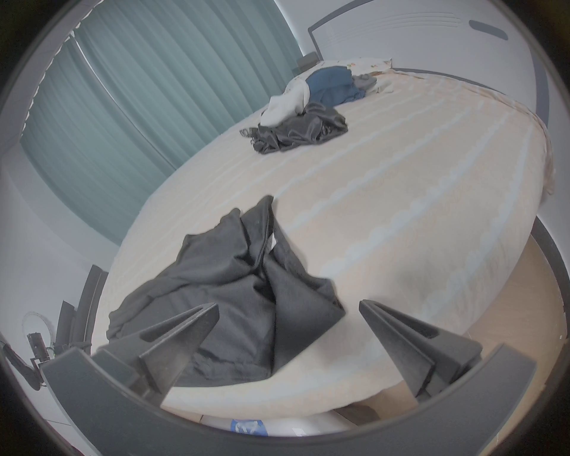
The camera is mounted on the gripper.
Prompt: Depth to the point at (x=223, y=156), please.
A) 105.4 cm
B) 204.8 cm
C) 27.9 cm
D) 54.2 cm
Response: D

Prompt: How far is the point at (x=334, y=185) from where the picture was taken?
A) 19.9 cm
B) 7.3 cm
C) 12.1 cm
D) 32.7 cm
Response: A

Prompt: Less than 4.8 cm from the camera: is that where the point at (x=403, y=294) is?
A) Yes
B) No
Response: B

Prompt: How much distance separates the camera from the point at (x=148, y=251)?
A) 39.6 cm
B) 18.2 cm
Response: A

Prompt: What is the true 3D distance from the point at (x=403, y=294) to the point at (x=276, y=252)?
A) 12.4 cm
B) 22.3 cm
Response: A

Prompt: Which is the far one, the point at (x=173, y=248) or the point at (x=373, y=160)?
A) the point at (x=173, y=248)
B) the point at (x=373, y=160)
Response: A

Prompt: I'd like to know the distance between the point at (x=173, y=248) and the point at (x=373, y=160).
A) 42.7 cm
B) 25.9 cm
Response: A

